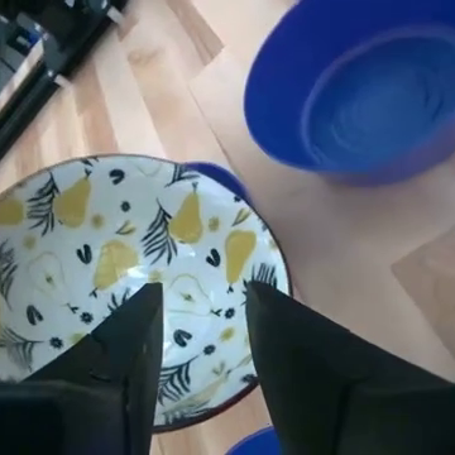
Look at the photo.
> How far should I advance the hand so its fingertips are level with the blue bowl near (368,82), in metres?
0.159 metres
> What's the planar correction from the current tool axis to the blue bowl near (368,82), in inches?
Right: 4.2 inches, then up: 2.2 inches
